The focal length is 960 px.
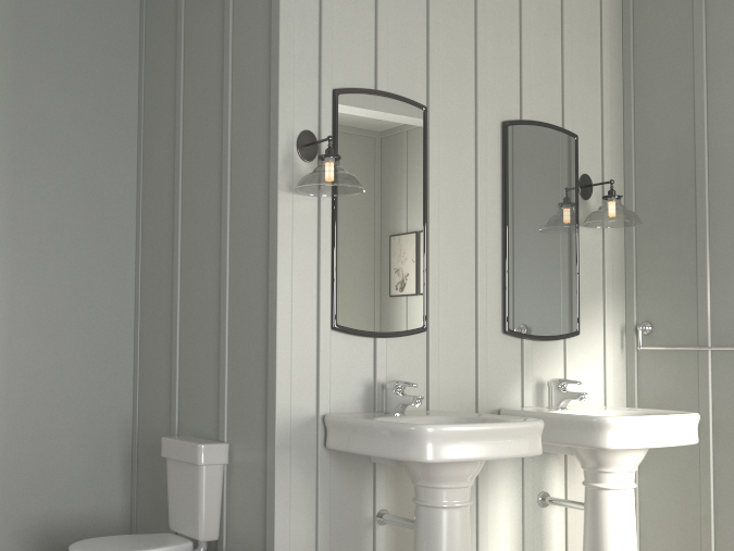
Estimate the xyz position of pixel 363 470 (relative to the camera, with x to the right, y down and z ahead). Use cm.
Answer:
(-1, 68, 333)

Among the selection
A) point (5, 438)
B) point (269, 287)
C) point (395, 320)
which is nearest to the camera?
point (269, 287)

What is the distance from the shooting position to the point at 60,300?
390 centimetres

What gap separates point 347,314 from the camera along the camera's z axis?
10.9ft

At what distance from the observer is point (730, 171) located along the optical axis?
153 inches

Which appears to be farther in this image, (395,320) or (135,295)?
(135,295)

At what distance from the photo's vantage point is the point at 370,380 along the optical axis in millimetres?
3376

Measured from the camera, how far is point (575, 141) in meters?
4.06

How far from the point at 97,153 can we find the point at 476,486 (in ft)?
6.82

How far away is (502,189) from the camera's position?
150 inches

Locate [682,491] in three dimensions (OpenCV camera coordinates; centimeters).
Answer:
(126, 87, 397)

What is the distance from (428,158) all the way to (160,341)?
4.33 feet

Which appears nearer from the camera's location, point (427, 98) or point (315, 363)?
point (315, 363)

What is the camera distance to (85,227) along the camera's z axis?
3.99 m

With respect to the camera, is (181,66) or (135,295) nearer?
(181,66)

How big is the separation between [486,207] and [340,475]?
3.91ft

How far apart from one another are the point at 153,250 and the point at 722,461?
7.94 ft

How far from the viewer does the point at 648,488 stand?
161 inches

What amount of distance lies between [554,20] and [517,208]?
2.75ft

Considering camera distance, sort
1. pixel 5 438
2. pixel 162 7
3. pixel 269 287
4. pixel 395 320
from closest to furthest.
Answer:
pixel 269 287 < pixel 395 320 < pixel 5 438 < pixel 162 7

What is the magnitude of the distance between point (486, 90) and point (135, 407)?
195 centimetres

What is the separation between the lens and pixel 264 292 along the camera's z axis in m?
3.24

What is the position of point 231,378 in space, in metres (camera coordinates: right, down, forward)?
(-0.49, 0.37, 3.40)
